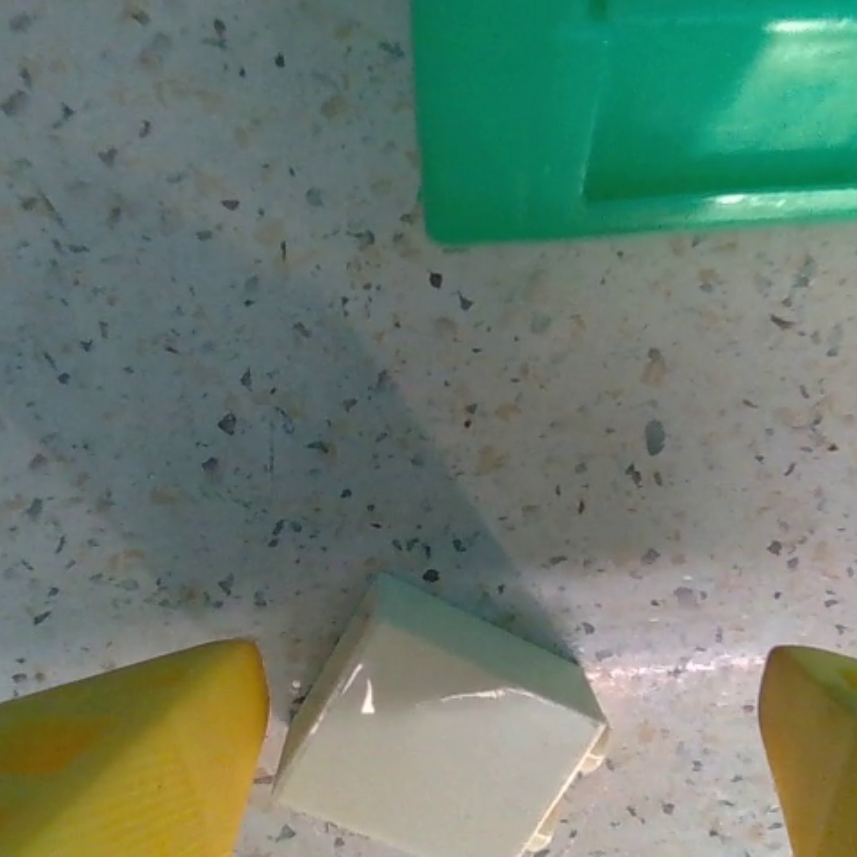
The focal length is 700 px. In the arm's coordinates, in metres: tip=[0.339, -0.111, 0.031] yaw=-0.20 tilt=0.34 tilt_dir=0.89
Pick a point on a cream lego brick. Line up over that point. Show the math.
Cream lego brick: at (440, 740)
Where the gripper would land: (505, 663)
Offset right in the image ~ -0.010 m
Offset up in the image ~ -0.010 m
Image right, in the arm's axes = (cos(yaw), sin(yaw)) = (cos(-0.20), sin(-0.20)) = (0.980, -0.199)
Image up, in the arm's axes = (-sin(yaw), cos(yaw)) = (0.199, 0.980)
Move = offset right * image right + offset up * image up = -0.010 * (0.980, -0.199) + (-0.010) * (0.199, 0.980) = (-0.012, -0.008) m
Target = tip + move = (0.339, -0.111) + (-0.012, -0.008) = (0.327, -0.119) m
Length of the move = sqrt((-0.012)**2 + (-0.008)**2) = 0.014 m
Already lined up (within 0.02 m)? 0.014 < 0.02, so yes
